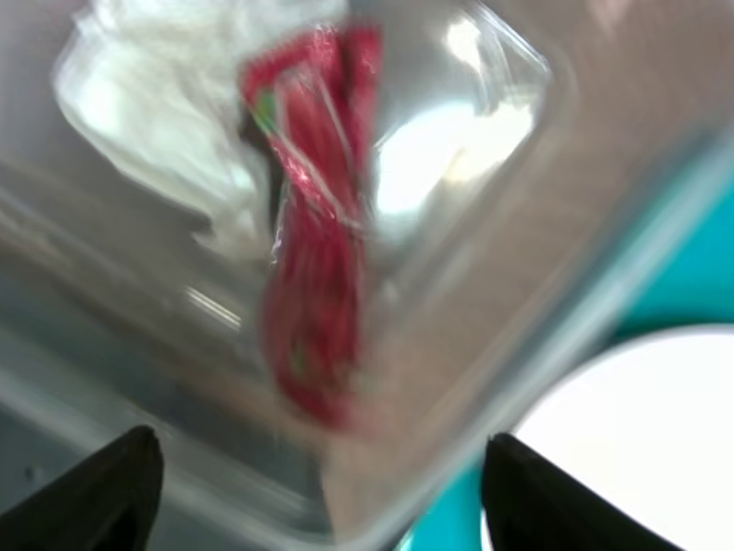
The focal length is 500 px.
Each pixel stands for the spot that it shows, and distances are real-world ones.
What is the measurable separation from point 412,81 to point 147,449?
0.557 ft

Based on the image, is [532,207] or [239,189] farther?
[532,207]

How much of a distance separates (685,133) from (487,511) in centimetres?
19.7

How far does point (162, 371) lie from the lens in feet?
0.75

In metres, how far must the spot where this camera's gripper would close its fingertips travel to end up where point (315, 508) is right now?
0.18

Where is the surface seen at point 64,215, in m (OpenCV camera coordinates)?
(-0.131, -0.026, 0.203)

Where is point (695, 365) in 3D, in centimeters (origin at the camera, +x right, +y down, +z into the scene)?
(15.0, 4.1, 24.0)

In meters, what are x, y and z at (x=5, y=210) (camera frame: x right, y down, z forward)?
(-0.156, -0.028, 0.201)

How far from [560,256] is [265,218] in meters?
0.13

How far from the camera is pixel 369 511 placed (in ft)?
0.85

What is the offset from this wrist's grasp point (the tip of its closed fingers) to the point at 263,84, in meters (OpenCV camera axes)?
(-0.026, -0.098, 0.070)

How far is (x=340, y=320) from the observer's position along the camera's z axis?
0.606ft

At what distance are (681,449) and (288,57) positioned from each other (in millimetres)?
258

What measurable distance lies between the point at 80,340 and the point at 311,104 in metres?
0.15

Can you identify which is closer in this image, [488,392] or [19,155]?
[19,155]

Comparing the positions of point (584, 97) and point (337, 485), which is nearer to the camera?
point (584, 97)

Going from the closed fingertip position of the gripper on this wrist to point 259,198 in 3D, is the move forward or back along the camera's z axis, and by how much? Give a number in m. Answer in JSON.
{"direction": "forward", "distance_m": 0.087}

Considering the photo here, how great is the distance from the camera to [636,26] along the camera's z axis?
207mm

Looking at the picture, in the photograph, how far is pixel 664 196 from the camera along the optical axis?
225 mm

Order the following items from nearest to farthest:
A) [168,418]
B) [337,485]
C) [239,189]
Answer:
1. [239,189]
2. [168,418]
3. [337,485]

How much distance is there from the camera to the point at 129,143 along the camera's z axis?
6.35 inches

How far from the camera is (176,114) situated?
6.37 inches

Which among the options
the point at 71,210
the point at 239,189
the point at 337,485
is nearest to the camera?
the point at 239,189

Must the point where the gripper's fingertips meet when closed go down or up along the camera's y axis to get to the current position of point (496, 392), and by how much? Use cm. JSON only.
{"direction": "down", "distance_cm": 2.2}

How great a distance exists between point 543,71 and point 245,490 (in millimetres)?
239

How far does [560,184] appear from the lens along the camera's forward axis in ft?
0.73

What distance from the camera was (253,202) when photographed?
18.1 cm
